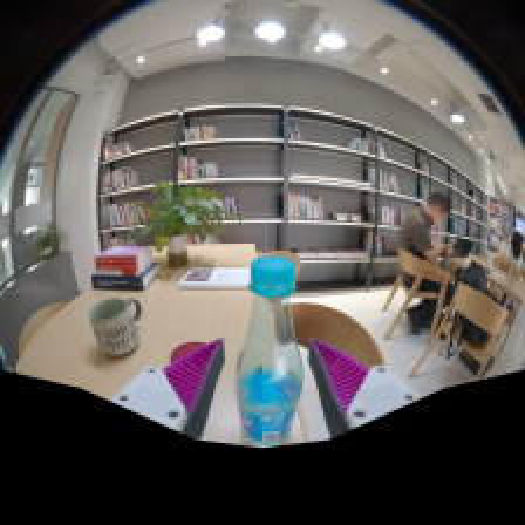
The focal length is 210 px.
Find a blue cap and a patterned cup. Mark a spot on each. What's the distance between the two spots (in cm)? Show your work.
Blue cap: at (270, 275), depth ~ 12.8 cm
Patterned cup: at (111, 319), depth ~ 27.6 cm
Offset in the image plane ~ 29.0 cm
Depth offset = 27.6 - 12.8 = 14.8 cm
Distance = sqrt(offset in the image plane**2 + depth offset**2) = sqrt(29.0**2 + 14.8**2) = 32.6 cm
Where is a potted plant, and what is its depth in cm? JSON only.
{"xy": [172, 216], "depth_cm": 69.1}
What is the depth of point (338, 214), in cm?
210.1
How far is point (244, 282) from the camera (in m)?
0.658
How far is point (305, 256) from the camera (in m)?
2.139
